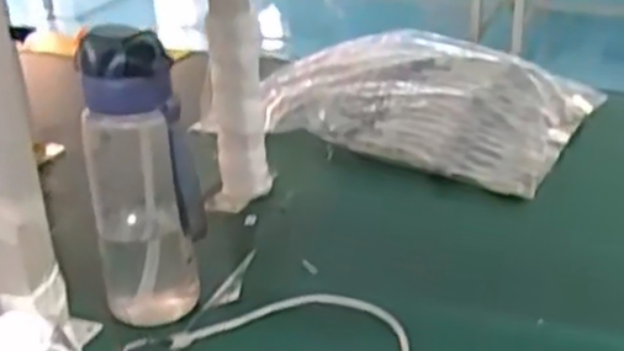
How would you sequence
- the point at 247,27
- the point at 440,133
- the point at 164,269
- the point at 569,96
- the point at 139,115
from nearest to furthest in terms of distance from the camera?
1. the point at 139,115
2. the point at 164,269
3. the point at 247,27
4. the point at 440,133
5. the point at 569,96

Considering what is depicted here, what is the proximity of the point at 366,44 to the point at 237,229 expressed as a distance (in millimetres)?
450

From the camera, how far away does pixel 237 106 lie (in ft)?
2.85

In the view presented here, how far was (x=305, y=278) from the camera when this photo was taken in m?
0.75

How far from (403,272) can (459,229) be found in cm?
10.0

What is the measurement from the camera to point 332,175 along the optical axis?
944mm

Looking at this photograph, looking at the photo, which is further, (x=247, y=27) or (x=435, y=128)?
(x=435, y=128)

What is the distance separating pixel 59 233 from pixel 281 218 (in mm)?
262

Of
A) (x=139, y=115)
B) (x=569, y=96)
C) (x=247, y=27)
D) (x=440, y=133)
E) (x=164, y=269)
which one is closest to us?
(x=139, y=115)

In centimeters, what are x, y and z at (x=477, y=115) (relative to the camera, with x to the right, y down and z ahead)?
(19.3, -7.1, 96.2)

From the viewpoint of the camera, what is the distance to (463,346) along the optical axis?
2.161 feet

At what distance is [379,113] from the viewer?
0.98 m

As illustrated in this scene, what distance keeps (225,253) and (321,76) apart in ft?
1.27

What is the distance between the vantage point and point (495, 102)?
3.221 feet

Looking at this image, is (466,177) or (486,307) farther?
(466,177)

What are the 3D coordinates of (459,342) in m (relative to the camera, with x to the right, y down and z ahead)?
(0.118, 0.135, 0.661)

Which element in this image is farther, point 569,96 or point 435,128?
point 569,96

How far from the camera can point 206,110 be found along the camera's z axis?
0.87 meters

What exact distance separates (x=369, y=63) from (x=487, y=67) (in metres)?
0.20

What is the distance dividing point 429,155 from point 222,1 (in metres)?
0.28

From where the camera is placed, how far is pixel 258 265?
0.78 metres

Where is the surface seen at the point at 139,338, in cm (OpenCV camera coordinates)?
(-12.8, 12.2, 64.3)

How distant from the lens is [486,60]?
107.0 cm
